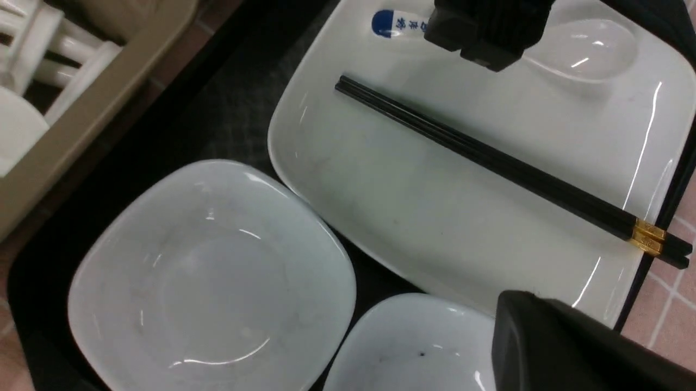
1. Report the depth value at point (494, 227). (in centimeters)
30.8 cm
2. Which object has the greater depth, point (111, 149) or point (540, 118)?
point (540, 118)
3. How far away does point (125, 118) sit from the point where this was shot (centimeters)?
27.7 cm
